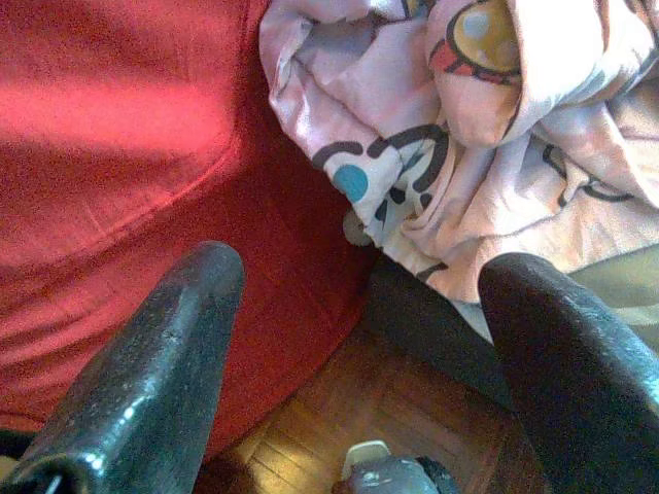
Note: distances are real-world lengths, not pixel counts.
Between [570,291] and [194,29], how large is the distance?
218mm

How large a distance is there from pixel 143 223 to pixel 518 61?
0.759 feet

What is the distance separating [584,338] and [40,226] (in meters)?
0.218

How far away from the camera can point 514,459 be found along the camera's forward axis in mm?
566

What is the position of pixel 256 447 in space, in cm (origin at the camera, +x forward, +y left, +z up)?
(59.1, 10.4, -28.7)

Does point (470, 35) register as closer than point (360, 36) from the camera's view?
Yes

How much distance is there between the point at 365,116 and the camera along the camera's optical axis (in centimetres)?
28.1

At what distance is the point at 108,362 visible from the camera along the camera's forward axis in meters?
0.061

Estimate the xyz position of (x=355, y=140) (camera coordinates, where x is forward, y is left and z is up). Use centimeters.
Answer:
(28.2, -1.7, 7.1)

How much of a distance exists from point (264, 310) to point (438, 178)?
254 mm

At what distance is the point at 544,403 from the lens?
0.251ft

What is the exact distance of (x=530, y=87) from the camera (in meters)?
0.198

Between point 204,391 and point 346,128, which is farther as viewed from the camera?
point 346,128

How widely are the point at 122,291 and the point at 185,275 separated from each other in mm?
228

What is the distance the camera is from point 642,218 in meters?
0.261

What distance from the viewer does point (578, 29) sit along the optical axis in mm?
204

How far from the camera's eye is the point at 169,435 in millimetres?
61

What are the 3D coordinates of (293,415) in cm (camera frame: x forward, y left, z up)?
(60.8, 5.3, -24.8)

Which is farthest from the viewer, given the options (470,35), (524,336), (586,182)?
(586,182)

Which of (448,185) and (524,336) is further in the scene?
(448,185)

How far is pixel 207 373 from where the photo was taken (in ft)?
0.247

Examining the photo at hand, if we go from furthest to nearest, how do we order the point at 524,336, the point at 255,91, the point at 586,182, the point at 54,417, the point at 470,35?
the point at 255,91, the point at 586,182, the point at 470,35, the point at 524,336, the point at 54,417

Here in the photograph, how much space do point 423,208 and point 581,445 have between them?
0.814ft
